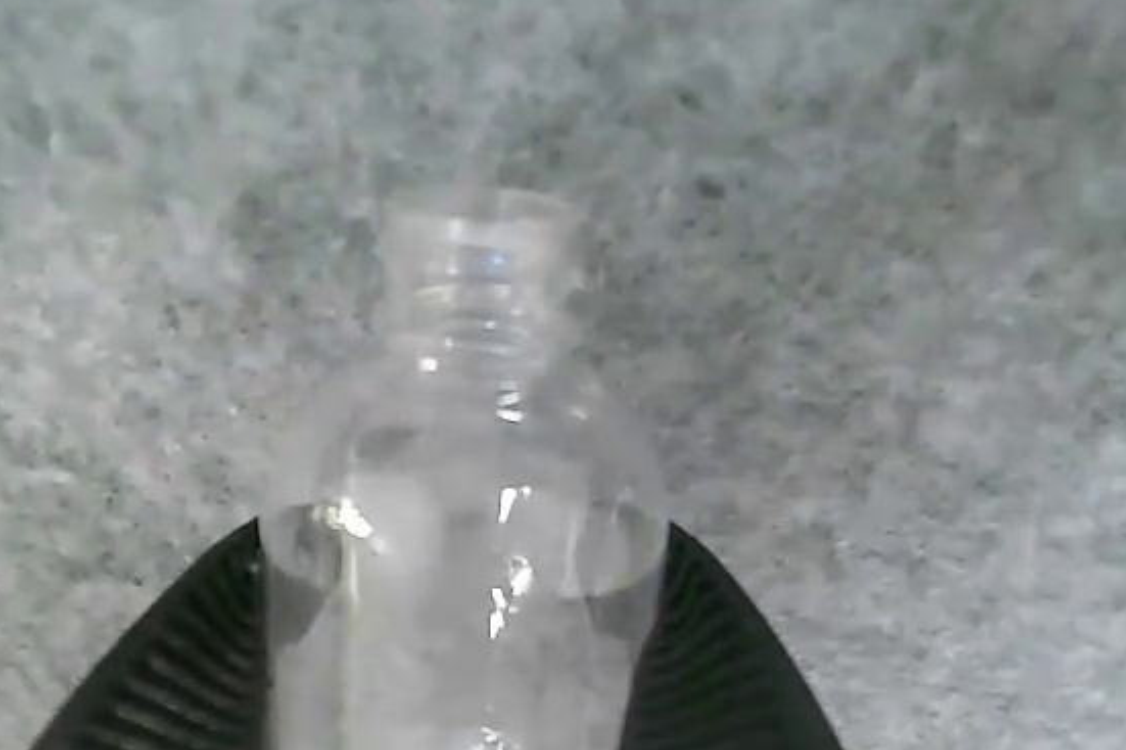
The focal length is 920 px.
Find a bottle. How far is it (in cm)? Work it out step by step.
Location: (466, 528)
Edges: (262, 528), (665, 528)
Size in the image = 665 − 262 = 403 px
True size ≈ 5.2 cm
Depth = focal length × true size ÷ size in the image = 920 × 5.2 ÷ 403 = 11.9 cm
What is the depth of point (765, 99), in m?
0.100
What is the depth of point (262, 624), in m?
0.105
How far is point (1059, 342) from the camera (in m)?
0.110
